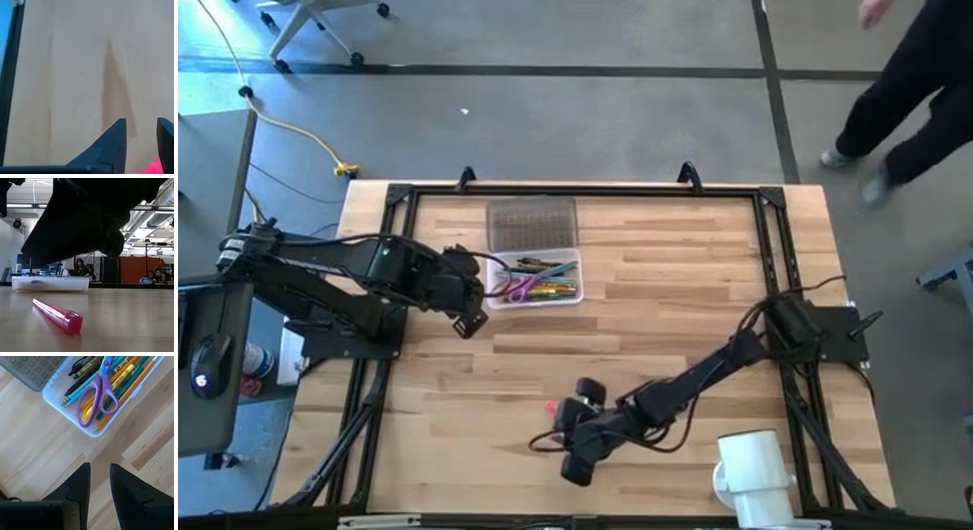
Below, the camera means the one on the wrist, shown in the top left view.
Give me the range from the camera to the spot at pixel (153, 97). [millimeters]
160mm
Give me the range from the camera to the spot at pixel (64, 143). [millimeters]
180mm
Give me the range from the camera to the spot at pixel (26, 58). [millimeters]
265mm
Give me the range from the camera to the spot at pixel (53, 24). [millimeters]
277mm
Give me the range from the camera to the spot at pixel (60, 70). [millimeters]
227mm
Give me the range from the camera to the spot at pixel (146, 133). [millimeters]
149mm
